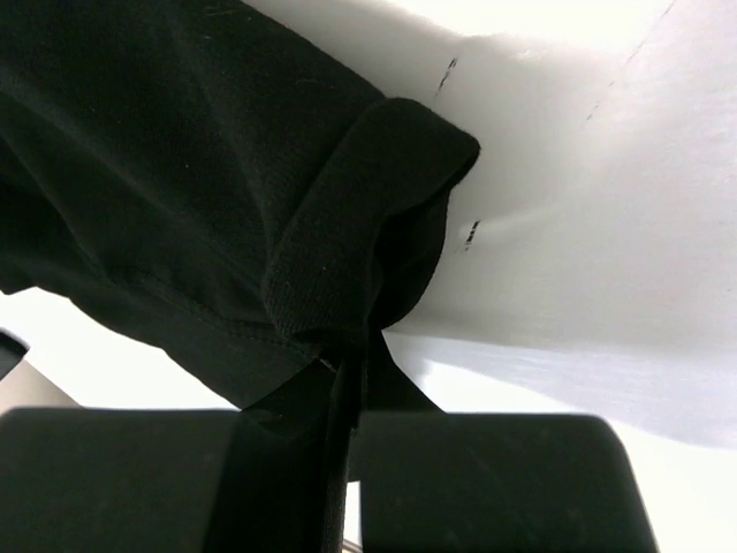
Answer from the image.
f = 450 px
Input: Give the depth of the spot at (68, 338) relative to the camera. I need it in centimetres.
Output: 38.6 centimetres
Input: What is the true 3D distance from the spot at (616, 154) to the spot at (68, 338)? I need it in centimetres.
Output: 44.4 centimetres
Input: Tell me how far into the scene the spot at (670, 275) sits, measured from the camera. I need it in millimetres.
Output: 86 millimetres
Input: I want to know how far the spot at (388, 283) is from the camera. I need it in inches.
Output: 4.3 inches
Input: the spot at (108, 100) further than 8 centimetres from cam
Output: yes
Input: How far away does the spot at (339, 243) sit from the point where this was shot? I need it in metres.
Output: 0.088 metres
